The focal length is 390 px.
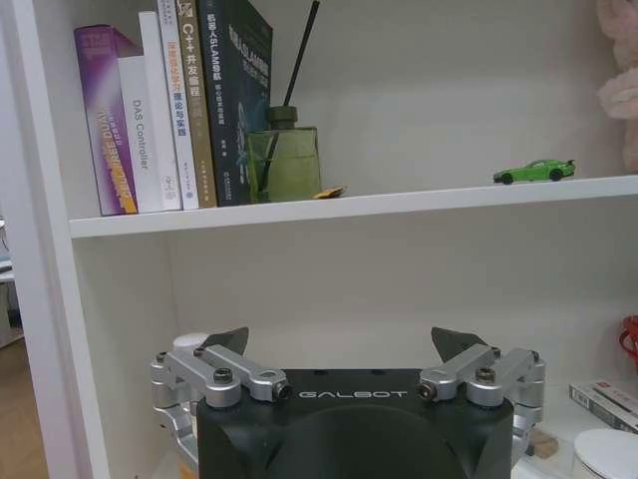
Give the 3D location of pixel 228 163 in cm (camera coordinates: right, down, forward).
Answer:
(-10.0, -9.0, 42.9)

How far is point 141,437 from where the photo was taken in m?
0.50

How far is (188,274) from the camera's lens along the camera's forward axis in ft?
2.08

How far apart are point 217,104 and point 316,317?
36.6cm

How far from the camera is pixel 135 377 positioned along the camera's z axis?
0.49 meters

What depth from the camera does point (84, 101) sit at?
0.43 m

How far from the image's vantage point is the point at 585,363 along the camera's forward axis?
2.149 feet

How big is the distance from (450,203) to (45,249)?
0.63m

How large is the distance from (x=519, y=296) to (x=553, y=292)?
0.06m

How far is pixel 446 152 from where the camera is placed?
0.61 m

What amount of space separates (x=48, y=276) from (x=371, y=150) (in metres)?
0.57

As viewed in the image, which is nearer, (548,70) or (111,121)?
(111,121)

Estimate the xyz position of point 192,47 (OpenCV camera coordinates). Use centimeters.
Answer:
(-13.5, -21.0, 41.3)

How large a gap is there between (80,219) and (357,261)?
38.7cm

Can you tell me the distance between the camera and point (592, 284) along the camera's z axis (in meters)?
0.64

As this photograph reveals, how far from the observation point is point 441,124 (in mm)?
604

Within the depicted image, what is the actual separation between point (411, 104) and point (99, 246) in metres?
0.47

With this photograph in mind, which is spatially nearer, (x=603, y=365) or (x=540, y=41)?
(x=540, y=41)

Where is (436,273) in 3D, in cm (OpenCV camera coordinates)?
(18.7, 4.6, 63.6)

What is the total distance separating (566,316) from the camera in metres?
0.65

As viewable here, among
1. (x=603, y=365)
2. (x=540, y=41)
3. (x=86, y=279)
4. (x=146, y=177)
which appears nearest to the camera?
(x=86, y=279)

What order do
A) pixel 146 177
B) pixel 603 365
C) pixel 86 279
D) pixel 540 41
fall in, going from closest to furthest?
pixel 86 279 < pixel 146 177 < pixel 540 41 < pixel 603 365
